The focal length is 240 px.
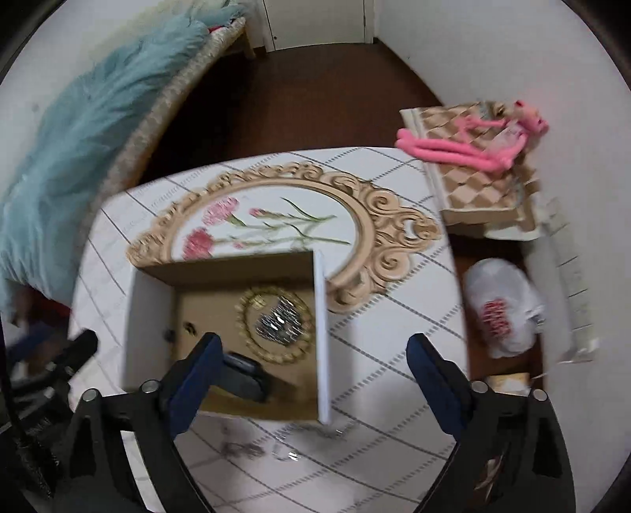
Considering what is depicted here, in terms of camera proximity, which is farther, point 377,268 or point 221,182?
point 221,182

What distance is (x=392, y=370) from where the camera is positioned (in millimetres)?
200

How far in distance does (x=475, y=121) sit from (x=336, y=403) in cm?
82.5

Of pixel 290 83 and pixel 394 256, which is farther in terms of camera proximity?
pixel 290 83

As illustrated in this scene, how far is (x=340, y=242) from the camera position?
0.25 metres

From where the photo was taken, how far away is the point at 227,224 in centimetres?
27.4

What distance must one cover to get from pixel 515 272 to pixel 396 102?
3.371 ft

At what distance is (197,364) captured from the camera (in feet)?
0.27

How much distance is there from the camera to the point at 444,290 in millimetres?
220

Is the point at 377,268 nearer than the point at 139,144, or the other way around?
the point at 377,268

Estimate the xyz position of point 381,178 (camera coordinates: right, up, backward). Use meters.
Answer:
(0.083, 0.109, -0.275)

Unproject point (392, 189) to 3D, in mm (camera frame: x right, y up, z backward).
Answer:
(93, 93, -267)

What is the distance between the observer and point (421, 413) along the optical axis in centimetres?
18.1

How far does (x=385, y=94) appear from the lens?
1.04 m

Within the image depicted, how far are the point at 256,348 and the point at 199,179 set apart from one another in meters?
0.25

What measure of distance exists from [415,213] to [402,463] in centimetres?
26.4

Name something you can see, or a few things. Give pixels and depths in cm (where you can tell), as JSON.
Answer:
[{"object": "thin chain", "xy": [284, 446]}, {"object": "white plastic bag", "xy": [501, 312], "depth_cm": 44.5}, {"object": "wooden bead bracelet", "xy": [245, 312]}, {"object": "pink plush toy", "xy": [473, 142], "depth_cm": 56.4}, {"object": "open cardboard box", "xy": [150, 316], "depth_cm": 20.1}, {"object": "small dark ring", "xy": [190, 328]}]

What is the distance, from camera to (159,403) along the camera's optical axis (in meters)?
0.06
